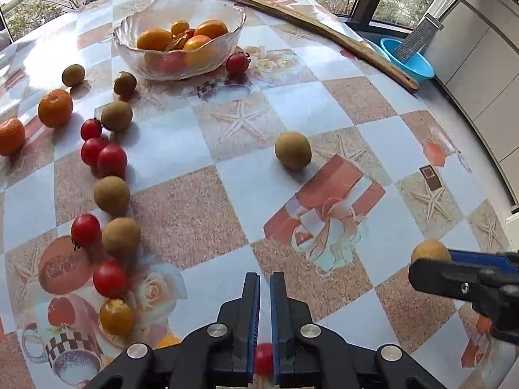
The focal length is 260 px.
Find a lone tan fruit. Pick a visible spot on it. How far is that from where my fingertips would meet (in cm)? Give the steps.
Where the fingertips would meet: at (266, 280), depth ≈ 13.1 cm
Lone tan fruit: at (292, 150), depth ≈ 17.2 cm
Forward = object depth - fingertip depth = 17.2 - 13.1 = 4.1 cm
Right of the fingertips ≈ 1.8 cm
Down from the fingertips ≈ -7.8 cm
Total distance = √(forward² + right² + down²) = √(4.1² + 1.8² + (-7.8)²) = 9.0 cm
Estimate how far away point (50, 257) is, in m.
0.135
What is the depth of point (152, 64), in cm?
17.0
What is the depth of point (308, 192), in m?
0.184
